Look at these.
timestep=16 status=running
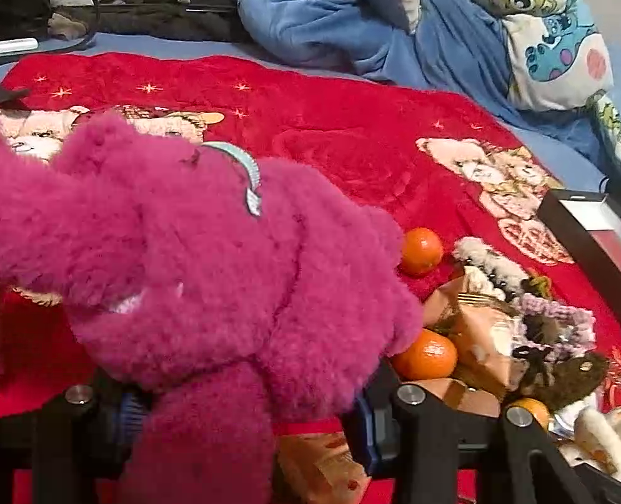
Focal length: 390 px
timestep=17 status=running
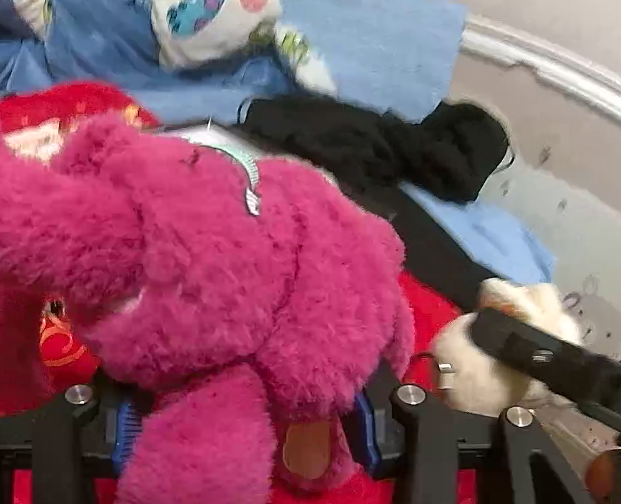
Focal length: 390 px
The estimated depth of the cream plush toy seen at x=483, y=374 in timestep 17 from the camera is 14.5 centimeters.
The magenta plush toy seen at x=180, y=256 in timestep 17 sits 6.7 centimeters from the camera.
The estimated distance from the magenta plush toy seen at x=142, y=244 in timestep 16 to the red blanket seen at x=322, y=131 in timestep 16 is 42.9 centimeters.
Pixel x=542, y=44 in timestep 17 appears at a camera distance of 65.3 centimeters.
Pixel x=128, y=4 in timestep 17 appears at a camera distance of 76.2 centimeters.
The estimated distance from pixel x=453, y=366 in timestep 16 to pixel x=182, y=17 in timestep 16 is 87.7 centimeters.
